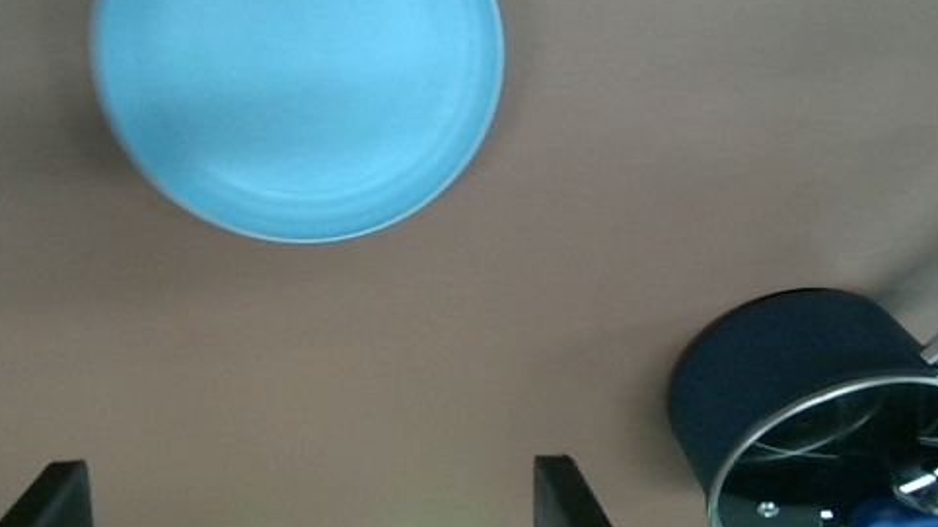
Before approaching the blue plate at (296, 30), the arm must first move 0.02 meters left and 0.12 meters up.
The blue plate at (296, 30) lies at roughly 0.39 meters from the camera.
